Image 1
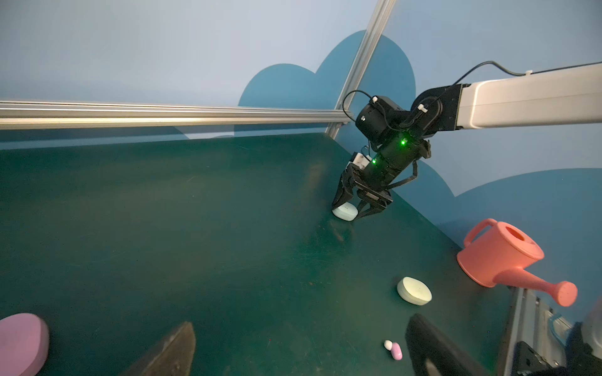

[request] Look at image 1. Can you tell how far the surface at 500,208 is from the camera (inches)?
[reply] The depth is 20.3 inches.
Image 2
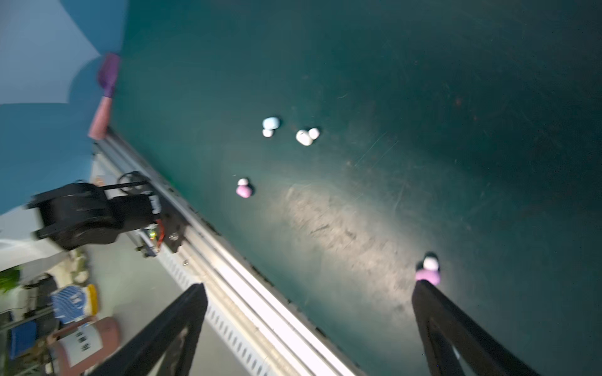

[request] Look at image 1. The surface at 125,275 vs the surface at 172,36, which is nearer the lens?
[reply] Pretty sure it's the surface at 125,275.
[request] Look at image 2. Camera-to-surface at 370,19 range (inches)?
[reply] Estimated at 9.0 inches.
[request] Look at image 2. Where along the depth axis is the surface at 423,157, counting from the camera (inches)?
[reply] It's 8.2 inches away.
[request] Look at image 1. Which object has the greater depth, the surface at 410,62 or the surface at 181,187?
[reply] the surface at 410,62
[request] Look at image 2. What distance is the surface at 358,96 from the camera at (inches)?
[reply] I'd estimate 9.3 inches.
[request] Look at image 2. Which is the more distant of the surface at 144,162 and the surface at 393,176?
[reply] It would be the surface at 144,162.
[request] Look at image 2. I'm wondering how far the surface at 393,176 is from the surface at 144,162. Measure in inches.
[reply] Looks like 19.3 inches.
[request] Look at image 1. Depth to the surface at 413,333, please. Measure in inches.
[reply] Maybe 3.4 inches.
